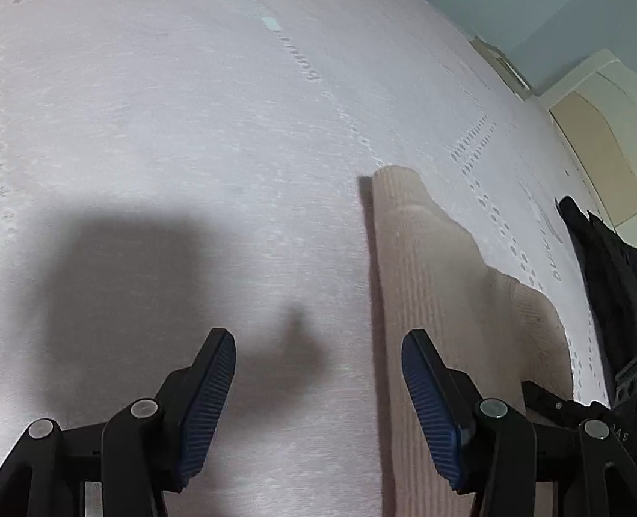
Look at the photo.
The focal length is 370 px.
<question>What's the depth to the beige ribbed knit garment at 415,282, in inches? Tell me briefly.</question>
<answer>Approximately 9 inches.</answer>
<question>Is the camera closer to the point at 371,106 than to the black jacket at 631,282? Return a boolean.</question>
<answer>true</answer>
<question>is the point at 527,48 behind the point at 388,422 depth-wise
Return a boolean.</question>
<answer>true</answer>
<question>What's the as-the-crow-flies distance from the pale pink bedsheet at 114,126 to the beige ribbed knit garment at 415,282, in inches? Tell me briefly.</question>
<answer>About 9 inches.</answer>
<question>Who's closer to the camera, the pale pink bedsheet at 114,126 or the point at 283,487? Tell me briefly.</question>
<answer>That's the point at 283,487.</answer>
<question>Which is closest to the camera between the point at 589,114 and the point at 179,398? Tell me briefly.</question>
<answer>The point at 179,398 is nearer the lens.</answer>
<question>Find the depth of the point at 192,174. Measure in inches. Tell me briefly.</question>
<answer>Somewhere near 9 inches.</answer>
